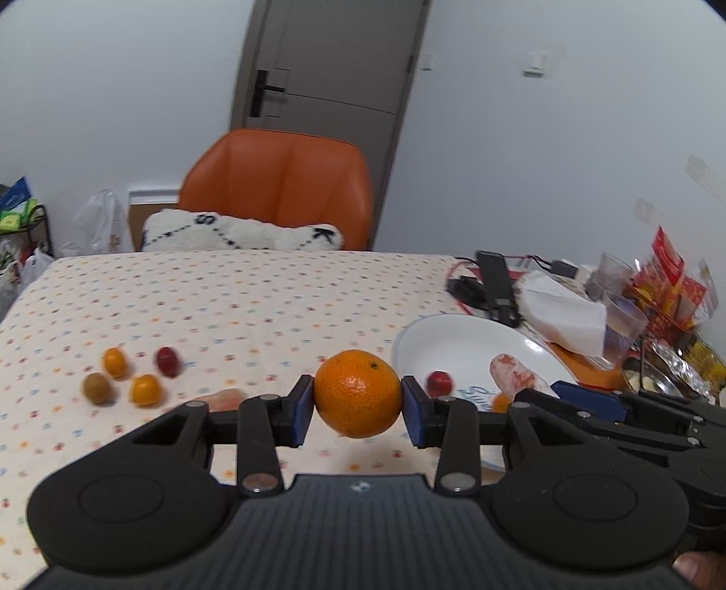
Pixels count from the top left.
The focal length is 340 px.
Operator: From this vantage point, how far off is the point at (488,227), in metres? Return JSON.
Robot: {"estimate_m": 1.160}
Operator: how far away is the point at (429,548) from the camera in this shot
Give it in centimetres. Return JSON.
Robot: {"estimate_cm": 4.3}
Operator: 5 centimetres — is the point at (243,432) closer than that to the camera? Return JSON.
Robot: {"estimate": false}
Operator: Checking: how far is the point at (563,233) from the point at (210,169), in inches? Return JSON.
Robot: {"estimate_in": 39.0}
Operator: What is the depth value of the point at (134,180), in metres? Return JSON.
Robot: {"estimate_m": 1.286}
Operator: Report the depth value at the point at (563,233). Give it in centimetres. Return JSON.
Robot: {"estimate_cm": 86.9}
